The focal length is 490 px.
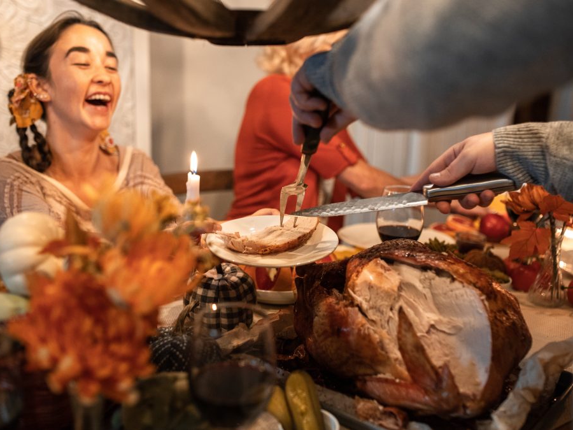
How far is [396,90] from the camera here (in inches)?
22.7

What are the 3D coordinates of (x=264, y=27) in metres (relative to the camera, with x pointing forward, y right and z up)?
(0.73, -0.03, 0.28)

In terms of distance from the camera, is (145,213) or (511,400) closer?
(145,213)

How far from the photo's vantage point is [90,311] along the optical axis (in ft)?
1.73

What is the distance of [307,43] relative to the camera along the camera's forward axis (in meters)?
2.40

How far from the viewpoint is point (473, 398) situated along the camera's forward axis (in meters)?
0.79

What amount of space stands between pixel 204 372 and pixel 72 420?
0.69 ft

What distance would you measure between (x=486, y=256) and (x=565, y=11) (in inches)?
49.6

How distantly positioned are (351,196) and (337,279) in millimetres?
1903

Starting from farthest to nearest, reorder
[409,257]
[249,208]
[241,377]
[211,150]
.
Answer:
[211,150], [249,208], [409,257], [241,377]

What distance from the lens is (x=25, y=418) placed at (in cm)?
65

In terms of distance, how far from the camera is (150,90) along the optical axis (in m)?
2.85

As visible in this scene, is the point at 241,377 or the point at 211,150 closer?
the point at 241,377

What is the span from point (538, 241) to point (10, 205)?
1.72 meters

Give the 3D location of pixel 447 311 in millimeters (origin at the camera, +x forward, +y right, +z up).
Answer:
(897, 295, -176)

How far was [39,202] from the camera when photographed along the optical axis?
1.76 meters

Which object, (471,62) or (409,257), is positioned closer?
(471,62)

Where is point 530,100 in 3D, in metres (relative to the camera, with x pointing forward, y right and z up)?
(0.54, 0.27, 0.13)

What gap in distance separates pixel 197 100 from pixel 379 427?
2.63 m

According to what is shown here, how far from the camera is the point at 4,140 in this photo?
92.2 inches

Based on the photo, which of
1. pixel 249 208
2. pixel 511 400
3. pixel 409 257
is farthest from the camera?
pixel 249 208

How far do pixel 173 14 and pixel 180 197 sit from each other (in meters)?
2.36

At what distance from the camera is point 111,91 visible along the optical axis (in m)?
1.90
